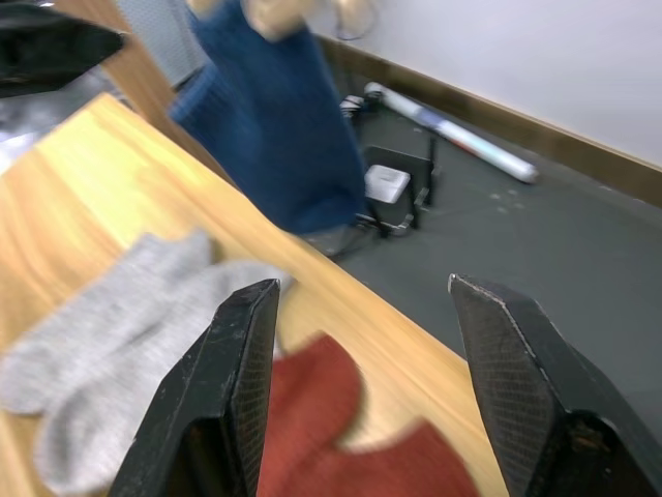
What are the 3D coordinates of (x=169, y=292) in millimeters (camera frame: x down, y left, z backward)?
(35, 119, -297)

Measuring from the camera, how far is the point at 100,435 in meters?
0.249

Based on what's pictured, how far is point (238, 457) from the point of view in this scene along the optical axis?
2.46 inches

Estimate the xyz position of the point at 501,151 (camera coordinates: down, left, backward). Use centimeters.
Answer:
(-22.5, -41.1, -97.4)

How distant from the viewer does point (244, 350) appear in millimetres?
69

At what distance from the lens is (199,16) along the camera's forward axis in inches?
6.73

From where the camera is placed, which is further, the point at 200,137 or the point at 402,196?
the point at 402,196

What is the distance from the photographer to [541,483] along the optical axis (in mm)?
64

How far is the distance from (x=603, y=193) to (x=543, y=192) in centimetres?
12.1

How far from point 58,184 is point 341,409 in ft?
1.227

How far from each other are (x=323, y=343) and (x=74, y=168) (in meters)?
0.345

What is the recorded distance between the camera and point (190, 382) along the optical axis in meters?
0.064

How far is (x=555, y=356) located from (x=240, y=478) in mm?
55

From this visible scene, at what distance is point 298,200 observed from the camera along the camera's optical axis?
0.268 metres

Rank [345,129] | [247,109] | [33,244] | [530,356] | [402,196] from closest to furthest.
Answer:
[530,356], [247,109], [345,129], [33,244], [402,196]

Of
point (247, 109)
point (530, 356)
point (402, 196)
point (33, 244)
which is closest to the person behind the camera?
point (530, 356)

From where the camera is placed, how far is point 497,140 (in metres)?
1.038

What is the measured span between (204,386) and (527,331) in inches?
2.13

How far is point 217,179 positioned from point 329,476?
248 millimetres

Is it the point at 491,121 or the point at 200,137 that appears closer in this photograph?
the point at 200,137

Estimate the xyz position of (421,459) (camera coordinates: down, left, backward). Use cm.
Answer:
(10.7, -4.6, -20.2)

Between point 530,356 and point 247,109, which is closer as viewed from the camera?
point 530,356

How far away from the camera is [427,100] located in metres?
1.160
